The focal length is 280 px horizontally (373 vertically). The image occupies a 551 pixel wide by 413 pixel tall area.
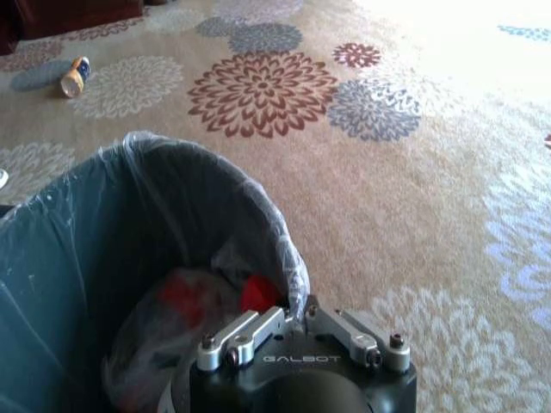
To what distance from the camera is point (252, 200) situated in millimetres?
188

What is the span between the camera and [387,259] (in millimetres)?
597

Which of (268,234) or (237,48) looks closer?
(268,234)

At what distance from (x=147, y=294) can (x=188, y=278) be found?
1.67 inches

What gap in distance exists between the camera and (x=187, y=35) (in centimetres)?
145.9

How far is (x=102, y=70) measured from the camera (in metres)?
1.245

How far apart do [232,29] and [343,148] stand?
971mm

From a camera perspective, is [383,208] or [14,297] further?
[383,208]

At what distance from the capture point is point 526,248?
1.968 feet

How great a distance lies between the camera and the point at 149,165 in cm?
21.7

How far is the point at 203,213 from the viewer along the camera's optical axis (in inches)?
8.86

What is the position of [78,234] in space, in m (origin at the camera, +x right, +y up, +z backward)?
(-0.152, -0.013, -0.213)

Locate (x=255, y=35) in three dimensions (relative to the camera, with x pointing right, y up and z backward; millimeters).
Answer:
(-119, 667, -1420)

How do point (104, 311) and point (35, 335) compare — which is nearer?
point (35, 335)

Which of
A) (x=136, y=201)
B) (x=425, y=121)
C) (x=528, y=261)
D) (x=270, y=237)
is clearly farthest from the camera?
(x=425, y=121)

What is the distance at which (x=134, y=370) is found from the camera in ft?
0.732

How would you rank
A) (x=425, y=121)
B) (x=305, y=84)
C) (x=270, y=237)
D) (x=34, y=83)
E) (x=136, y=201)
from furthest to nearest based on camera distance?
1. (x=34, y=83)
2. (x=305, y=84)
3. (x=425, y=121)
4. (x=136, y=201)
5. (x=270, y=237)

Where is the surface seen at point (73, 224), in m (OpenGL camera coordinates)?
(-0.154, -0.007, -0.209)

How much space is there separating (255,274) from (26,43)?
1.962 meters

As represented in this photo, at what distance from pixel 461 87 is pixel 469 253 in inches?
25.23

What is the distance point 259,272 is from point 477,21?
174.4 cm

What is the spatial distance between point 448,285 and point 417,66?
83.3 centimetres

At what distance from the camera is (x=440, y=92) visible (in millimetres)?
1004
